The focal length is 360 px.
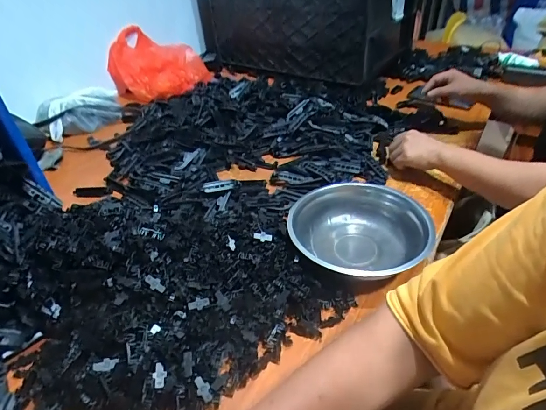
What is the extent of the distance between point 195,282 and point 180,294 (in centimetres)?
2.8

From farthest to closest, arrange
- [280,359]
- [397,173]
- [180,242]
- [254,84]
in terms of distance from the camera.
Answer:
[254,84] > [397,173] > [180,242] > [280,359]

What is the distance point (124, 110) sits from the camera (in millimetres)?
988

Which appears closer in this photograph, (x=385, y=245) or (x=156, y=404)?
(x=156, y=404)

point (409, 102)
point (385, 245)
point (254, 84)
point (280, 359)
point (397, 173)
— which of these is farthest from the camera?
point (409, 102)

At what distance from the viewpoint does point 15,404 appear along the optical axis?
15.08 inches

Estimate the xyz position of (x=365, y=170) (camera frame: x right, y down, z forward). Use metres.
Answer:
(0.188, -0.069, 0.731)

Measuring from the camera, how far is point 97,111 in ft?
3.147

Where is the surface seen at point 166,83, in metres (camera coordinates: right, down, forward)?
(-0.325, -0.371, 1.107)

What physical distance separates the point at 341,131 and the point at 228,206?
1.117 feet

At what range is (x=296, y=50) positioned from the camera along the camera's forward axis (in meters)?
1.298

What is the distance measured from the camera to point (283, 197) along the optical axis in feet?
2.181

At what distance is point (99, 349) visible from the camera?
0.399 metres

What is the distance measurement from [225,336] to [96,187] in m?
0.458

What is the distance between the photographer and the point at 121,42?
1.113 metres

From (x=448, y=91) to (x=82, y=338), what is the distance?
89.8 cm

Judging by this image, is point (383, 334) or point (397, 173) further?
point (397, 173)

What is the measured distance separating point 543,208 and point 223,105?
2.334 feet

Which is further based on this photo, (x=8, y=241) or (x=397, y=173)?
(x=397, y=173)

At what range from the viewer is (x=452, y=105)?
0.980 metres

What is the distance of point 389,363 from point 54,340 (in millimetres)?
389

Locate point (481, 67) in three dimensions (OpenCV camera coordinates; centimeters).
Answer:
(65.9, -43.5, 113.9)

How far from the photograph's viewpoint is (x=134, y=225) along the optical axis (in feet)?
1.574
